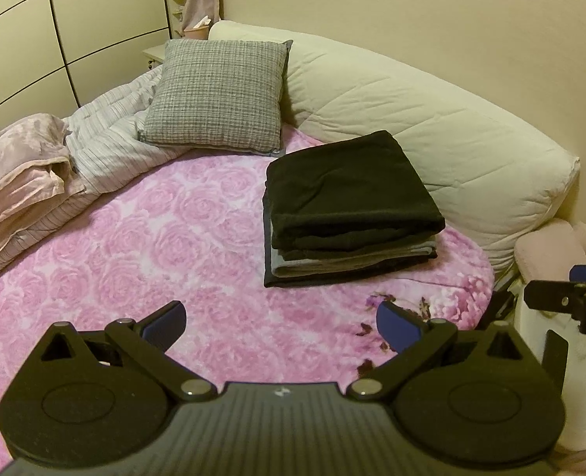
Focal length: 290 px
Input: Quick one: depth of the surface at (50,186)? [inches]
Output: 20.9
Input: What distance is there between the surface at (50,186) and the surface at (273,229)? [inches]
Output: 22.5
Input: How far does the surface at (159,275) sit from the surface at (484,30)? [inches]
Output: 37.5
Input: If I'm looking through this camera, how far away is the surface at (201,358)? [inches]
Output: 17.7
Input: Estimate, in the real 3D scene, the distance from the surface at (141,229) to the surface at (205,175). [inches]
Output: 9.0
